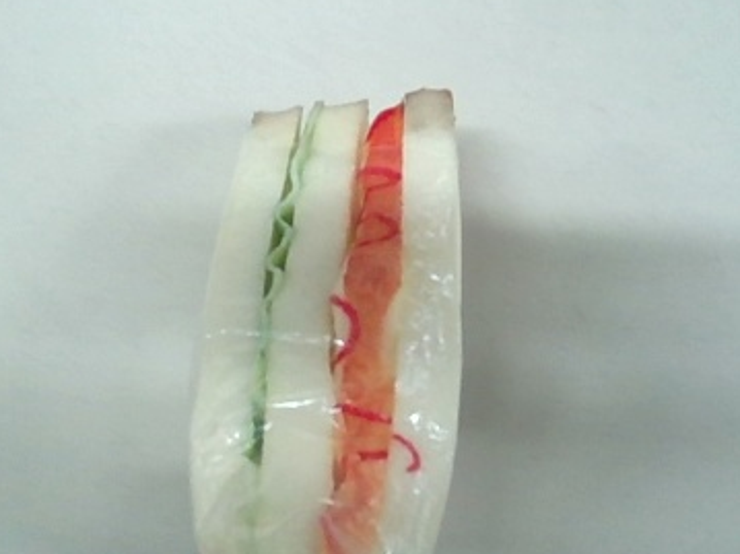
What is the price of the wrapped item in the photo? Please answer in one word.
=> Unknown
In terms of depth, which comes first from the camera: point (376, 182) or the spot near (701, 256)?
=> Point (376, 182).
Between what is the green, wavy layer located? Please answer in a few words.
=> Between two white slices
Distance of point (374, 419) from the lens?
=> 12.9 centimetres.
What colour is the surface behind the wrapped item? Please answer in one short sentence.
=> The surface is pale grey.
